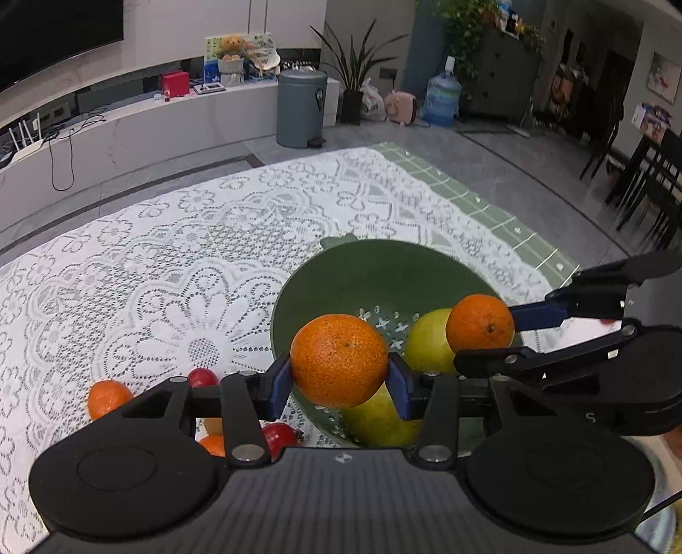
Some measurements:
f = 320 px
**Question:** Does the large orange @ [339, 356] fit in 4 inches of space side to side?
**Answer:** Yep.

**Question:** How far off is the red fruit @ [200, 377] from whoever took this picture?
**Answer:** 9.3 inches.

